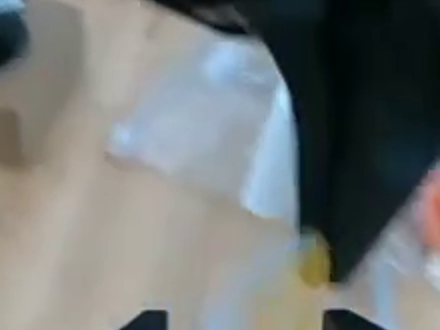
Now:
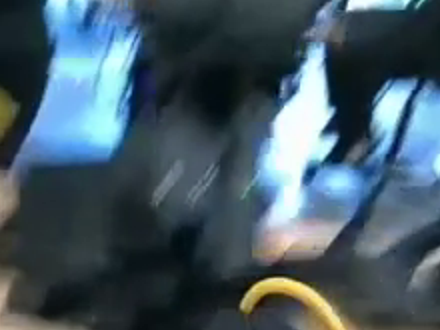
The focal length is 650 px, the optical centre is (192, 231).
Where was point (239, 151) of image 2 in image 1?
out of view
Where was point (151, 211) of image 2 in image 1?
out of view
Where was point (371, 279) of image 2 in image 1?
moved
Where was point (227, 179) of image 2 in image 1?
out of view
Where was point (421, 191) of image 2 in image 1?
out of view
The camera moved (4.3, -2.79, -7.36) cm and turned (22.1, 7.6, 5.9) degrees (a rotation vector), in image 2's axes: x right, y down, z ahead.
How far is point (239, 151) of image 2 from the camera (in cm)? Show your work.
In image 1: out of view, so can't triangulate
Depth ~ 26.3 cm
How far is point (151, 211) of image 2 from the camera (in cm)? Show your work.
In image 1: out of view, so can't triangulate
Depth ~ 21.2 cm
